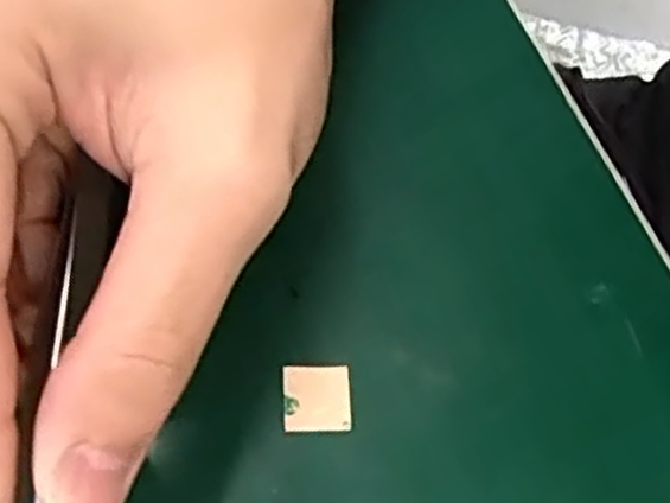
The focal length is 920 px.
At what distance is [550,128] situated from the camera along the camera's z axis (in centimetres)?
25.9

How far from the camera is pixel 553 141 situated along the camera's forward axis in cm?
25.6

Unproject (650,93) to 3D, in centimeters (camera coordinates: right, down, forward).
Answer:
(17.3, -8.7, 50.8)

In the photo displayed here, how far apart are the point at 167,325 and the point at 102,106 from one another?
4.2cm

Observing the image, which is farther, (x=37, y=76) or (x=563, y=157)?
(x=563, y=157)

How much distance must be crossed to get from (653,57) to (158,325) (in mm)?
1160

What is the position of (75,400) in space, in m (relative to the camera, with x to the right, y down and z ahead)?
(-0.043, 0.025, 0.153)

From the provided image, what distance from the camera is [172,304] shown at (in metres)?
0.158

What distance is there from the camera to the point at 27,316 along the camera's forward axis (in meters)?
0.181

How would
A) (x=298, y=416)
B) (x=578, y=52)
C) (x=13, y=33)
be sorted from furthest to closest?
(x=578, y=52) > (x=298, y=416) > (x=13, y=33)

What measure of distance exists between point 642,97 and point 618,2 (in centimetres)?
85.4

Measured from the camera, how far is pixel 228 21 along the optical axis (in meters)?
0.173

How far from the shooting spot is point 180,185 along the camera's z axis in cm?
16.2

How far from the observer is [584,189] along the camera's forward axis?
9.81 inches

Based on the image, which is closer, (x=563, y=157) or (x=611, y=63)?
(x=563, y=157)

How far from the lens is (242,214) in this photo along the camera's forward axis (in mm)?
166

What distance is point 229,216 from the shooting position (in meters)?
0.164

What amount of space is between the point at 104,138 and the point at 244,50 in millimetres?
31

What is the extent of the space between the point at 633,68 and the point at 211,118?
1.121 m

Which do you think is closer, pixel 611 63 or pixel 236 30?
pixel 236 30

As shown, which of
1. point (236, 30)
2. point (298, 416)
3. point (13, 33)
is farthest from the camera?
point (298, 416)

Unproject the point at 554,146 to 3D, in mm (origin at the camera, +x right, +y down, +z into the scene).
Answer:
(61, -29, 256)

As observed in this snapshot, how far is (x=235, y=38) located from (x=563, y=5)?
118.5 centimetres
